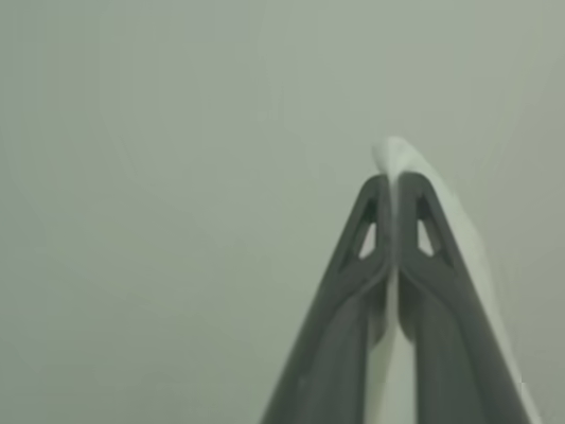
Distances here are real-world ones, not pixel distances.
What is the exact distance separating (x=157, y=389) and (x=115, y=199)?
0.129 m

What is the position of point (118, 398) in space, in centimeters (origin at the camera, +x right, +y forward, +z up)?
(-10.5, 36.8, -12.1)

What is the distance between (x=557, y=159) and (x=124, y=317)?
338 millimetres

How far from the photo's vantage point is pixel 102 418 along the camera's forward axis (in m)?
0.371

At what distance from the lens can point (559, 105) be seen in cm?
37.6

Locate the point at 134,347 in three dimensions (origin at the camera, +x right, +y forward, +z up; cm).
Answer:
(-9.3, 36.2, -8.7)

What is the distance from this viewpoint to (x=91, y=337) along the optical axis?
14.19 inches

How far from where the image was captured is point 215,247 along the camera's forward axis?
352 millimetres

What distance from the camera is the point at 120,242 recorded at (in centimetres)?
34.9

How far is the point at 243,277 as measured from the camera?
354 millimetres

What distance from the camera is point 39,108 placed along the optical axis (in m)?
0.336

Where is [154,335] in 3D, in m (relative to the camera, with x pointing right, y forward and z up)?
(-0.081, 0.361, -0.079)

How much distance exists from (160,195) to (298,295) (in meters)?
0.110

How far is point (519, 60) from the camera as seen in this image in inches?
14.78

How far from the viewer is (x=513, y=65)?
1.238 ft

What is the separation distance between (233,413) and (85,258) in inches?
5.61

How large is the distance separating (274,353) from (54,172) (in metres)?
0.180
